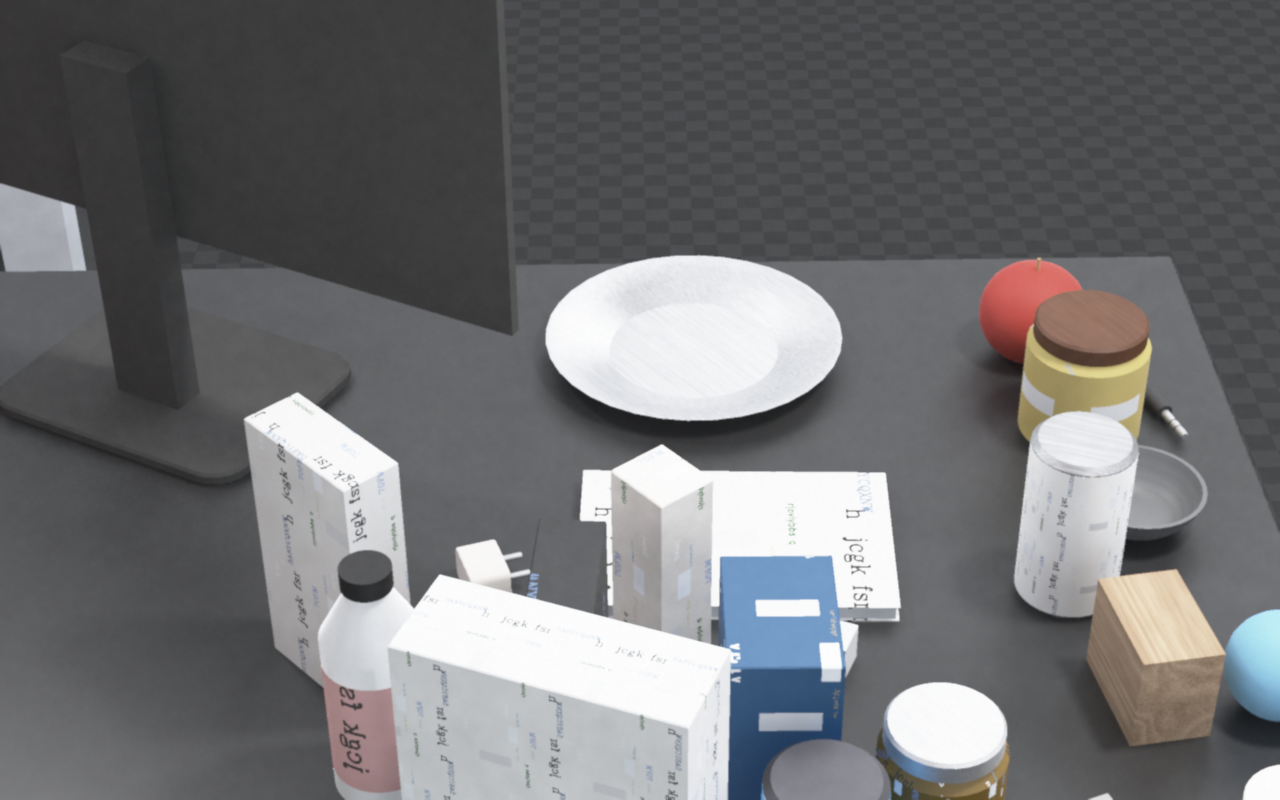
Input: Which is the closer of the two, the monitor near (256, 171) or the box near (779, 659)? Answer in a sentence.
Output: Of the monitor near (256, 171) and the box near (779, 659), the shallower in depth is the box.
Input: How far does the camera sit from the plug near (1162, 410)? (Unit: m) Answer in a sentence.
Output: In this image, the depth of the plug near (1162, 410) is roughly 1.59 metres.
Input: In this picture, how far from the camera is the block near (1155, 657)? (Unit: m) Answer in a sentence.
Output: The z-distance from the camera to the block near (1155, 657) is 1.29 metres.
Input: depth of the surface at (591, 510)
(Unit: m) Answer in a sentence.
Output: The camera sees the surface at (591, 510) at a depth of 1.50 metres.
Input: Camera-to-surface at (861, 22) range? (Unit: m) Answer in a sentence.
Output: The surface at (861, 22) appears at a camera distance of 4.20 metres.
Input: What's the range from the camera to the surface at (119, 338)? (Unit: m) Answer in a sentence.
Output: The camera is separated from the surface at (119, 338) by 1.59 metres.
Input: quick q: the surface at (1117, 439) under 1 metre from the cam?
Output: No.
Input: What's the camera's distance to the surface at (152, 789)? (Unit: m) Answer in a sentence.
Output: The surface at (152, 789) is at a depth of 1.30 metres.
